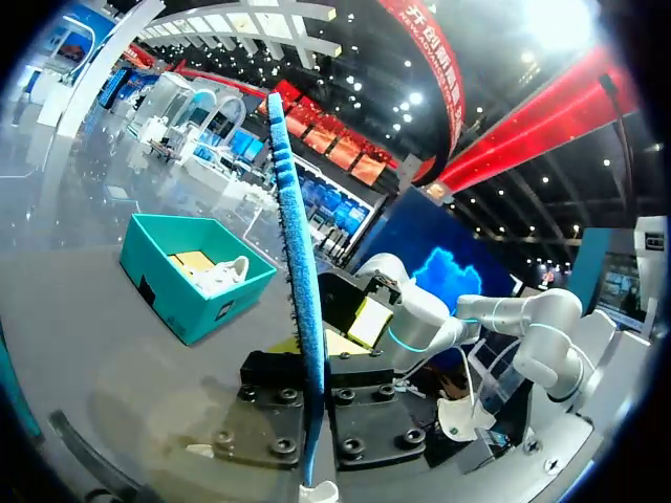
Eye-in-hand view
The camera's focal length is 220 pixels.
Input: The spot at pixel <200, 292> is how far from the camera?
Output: 35cm
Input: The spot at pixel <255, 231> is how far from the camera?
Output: 426cm
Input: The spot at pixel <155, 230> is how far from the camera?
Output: 45cm
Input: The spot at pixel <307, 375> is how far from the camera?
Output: 7cm
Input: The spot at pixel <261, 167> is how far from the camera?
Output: 676cm
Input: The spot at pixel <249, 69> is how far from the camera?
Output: 565cm
